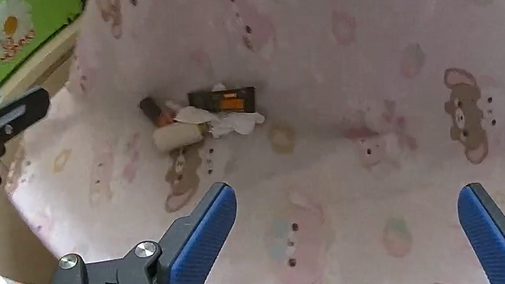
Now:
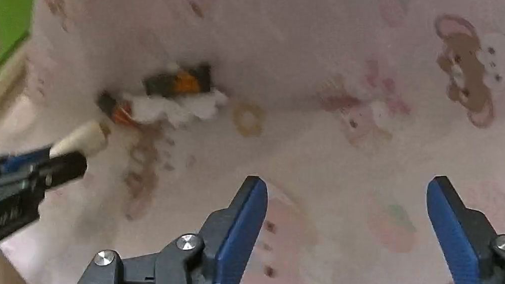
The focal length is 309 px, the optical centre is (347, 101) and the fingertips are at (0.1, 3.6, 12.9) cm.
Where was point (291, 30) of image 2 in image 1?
[326, 70]
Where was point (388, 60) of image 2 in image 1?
[403, 102]
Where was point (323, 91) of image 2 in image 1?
[347, 122]
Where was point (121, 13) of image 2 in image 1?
[177, 34]
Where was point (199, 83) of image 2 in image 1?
[244, 104]
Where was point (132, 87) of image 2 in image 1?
[177, 97]
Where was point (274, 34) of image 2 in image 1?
[312, 72]
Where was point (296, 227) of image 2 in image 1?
[316, 228]
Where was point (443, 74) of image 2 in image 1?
[447, 116]
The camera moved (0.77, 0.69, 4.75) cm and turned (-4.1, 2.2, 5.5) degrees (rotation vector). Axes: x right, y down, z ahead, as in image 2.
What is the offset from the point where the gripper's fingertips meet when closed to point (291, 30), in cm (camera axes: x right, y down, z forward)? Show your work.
In image 1: (326, 70)
Lens distortion: too large to triangulate
Depth ≈ 19.5 cm
Right of the camera ≈ -3.7 cm
Down from the camera ≈ -4.6 cm
Offset = (right, down, depth) - fingertips = (-3.7, -4.6, 19.5) - (0.1, 3.6, 12.9) = (-3.8, -8.2, 6.6) cm
Would the fingertips close on that exact spot? no
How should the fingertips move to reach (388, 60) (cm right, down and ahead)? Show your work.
In image 1: (403, 102)
Lens distortion: small
Corrected for the turn = (403, 102) rotated by (4.1, -2.2, -5.5) degrees = (390, 75)
Disparity in y = 75 - 60 = 15 px
Pixels from centre = 75 - 101 = -26 px
Depth = (focal length · move down - pixels from centre · move ahead) / disparity = (309 · 0.69 - (-26) · 4.75) / 15 = (213.21 - (-123.5)) / 15 = 336.71 / 15 = 22.4 cm
Right of the camera = (x - centre x) · depth / focal length = (388 - 347) · 22.4 / 309 = 3.0 cm
Down from the camera = (y - centre y) · depth / focal length = (60 - 101) · 22.4 / 309 = -3.0 cm
Offset = (right, down, depth) - fingertips = (3.0, -3.0, 22.4) - (0.1, 3.6, 12.9) = (2.9, -6.6, 9.5) cm
Would the fingertips close on that exact spot? no
